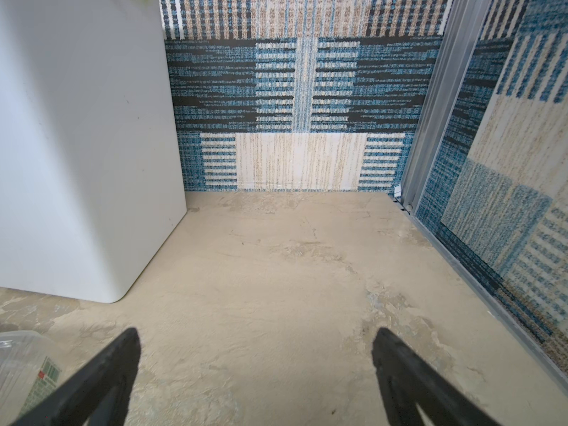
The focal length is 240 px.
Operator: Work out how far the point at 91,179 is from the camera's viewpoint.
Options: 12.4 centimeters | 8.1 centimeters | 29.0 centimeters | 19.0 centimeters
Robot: 19.0 centimeters
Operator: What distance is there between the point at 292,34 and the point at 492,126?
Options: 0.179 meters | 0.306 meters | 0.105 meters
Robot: 0.306 meters
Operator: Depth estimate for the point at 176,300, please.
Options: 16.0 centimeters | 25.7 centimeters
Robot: 25.7 centimeters
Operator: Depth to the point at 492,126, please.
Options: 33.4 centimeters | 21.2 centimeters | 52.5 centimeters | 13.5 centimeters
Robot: 33.4 centimeters
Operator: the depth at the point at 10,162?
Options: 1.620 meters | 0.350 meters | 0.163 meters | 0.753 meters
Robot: 0.163 meters
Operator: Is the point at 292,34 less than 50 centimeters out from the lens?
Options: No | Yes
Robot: Yes
